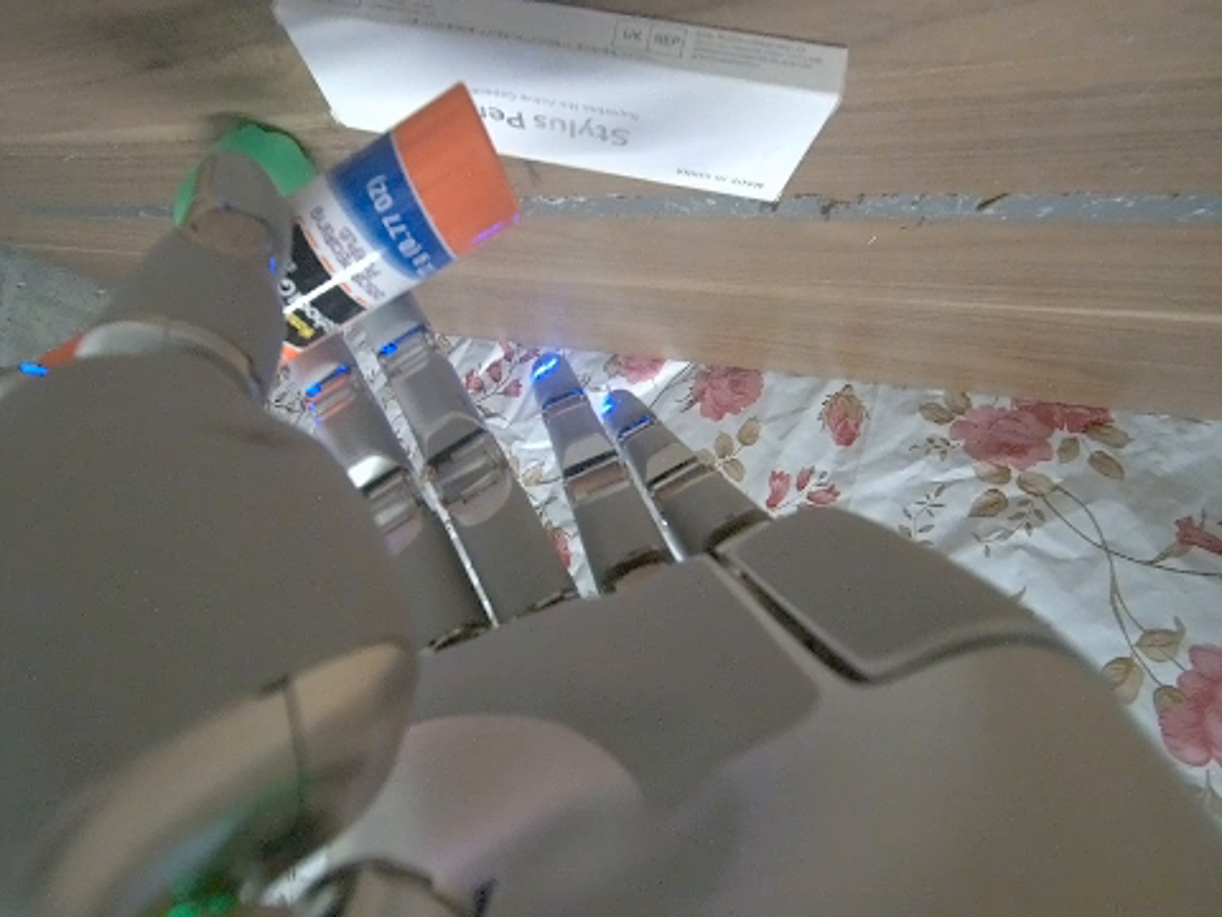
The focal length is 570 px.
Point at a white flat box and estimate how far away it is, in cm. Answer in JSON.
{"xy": [571, 75], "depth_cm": 19.1}
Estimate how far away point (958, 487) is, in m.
0.426
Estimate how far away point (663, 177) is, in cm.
23.1
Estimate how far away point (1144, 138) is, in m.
0.183
